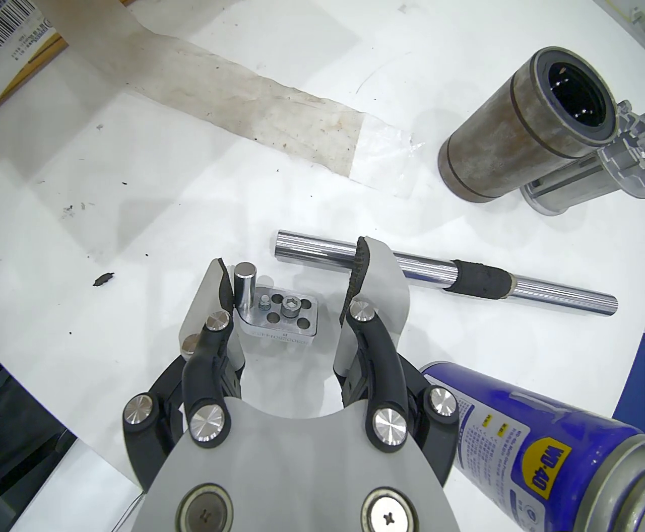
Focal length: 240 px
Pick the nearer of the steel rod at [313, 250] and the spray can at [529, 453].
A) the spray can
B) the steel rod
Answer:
A
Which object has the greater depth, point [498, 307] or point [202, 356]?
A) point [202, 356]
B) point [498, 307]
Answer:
B
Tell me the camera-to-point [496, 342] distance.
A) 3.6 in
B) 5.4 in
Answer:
B
